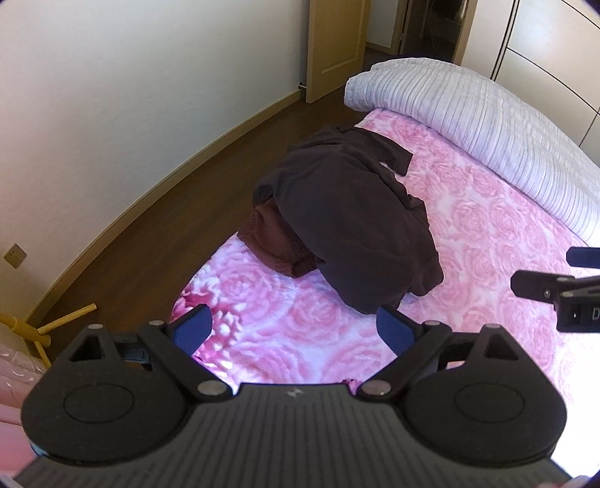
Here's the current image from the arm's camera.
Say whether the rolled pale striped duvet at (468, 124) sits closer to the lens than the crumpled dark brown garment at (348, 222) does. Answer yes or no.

No.

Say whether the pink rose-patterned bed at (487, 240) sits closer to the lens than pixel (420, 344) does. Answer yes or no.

No.

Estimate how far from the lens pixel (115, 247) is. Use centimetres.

107.9 centimetres from the camera.

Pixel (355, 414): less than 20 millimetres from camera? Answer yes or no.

No.

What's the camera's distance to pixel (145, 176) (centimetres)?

Depth: 107.9 centimetres.

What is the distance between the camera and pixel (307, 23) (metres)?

1.265 metres from the camera.

